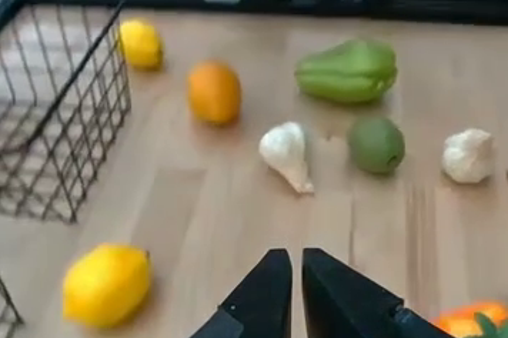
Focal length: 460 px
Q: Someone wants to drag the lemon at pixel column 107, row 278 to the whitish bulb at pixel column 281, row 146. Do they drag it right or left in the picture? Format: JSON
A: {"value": "right"}
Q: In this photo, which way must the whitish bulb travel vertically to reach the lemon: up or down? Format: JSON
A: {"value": "down"}
